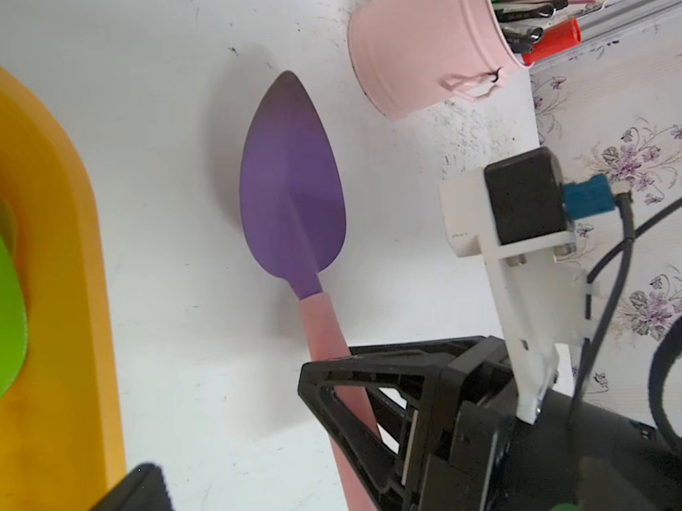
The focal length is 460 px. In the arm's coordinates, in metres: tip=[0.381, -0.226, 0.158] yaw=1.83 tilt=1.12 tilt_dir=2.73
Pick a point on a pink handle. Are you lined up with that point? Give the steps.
Pink handle: pixel (324, 334)
Spot straight below the gripper: (87, 437)
Gap right in the image ≈ 0.085 m
Gap up in the image ≈ 0.041 m
Image right, in the arm's axes = (cos(yaw), sin(yaw)) = (cos(1.83), sin(1.83)) = (-0.256, 0.967)
Image up, in the arm's axes = (-sin(yaw), cos(yaw)) = (-0.967, -0.256)
Move = gap right · image right + gap up · image up = 0.085 · (-0.256, 0.967) + 0.041 · (-0.967, -0.256) = (-0.061, 0.072) m
Goal = tip + move = (0.381, -0.226) + (-0.061, 0.072) = (0.320, -0.154) m
Length of the move = √((-0.061)² + 0.072²) = 0.094 m
Lined up (within 0.02 m)? 0.094 ≥ 0.02, so no
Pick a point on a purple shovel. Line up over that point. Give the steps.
Purple shovel: pixel (291, 197)
Spot straight below the gripper: (87, 437)
Gap right in the image ≈ 0.069 m
Gap up in the image ≈ 0.108 m
Image right, in the arm's axes = (cos(yaw), sin(yaw)) = (cos(1.83), sin(1.83)) = (-0.256, 0.967)
Image up, in the arm's axes = (-sin(yaw), cos(yaw)) = (-0.967, -0.256)
Move = gap right · image right + gap up · image up = 0.069 · (-0.256, 0.967) + 0.108 · (-0.967, -0.256) = (-0.122, 0.039) m
Goal = tip + move = (0.381, -0.226) + (-0.122, 0.039) = (0.259, -0.187) m
Length of the move = √((-0.122)² + 0.039²) = 0.128 m
Lined up already (within 0.02 m)? 0.128 ≥ 0.02, so no
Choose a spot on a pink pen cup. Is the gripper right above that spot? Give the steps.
Pink pen cup: pixel (429, 51)
Spot straight below the gripper: (87, 437)
Gap right in the image ≈ 0.156 m
Gap up in the image ≈ 0.230 m
Image right, in the arm's axes = (cos(yaw), sin(yaw)) = (cos(1.83), sin(1.83)) = (-0.256, 0.967)
Image up, in the arm's axes = (-sin(yaw), cos(yaw)) = (-0.967, -0.256)
Move = gap right · image right + gap up · image up = 0.156 · (-0.256, 0.967) + 0.230 · (-0.967, -0.256) = (-0.262, 0.092) m
Goal = tip + move = (0.381, -0.226) + (-0.262, 0.092) = (0.119, -0.134) m
Length of the move = √((-0.262)² + 0.092²) = 0.278 m
Lined up (within 0.02 m)? 0.278 ≥ 0.02, so no
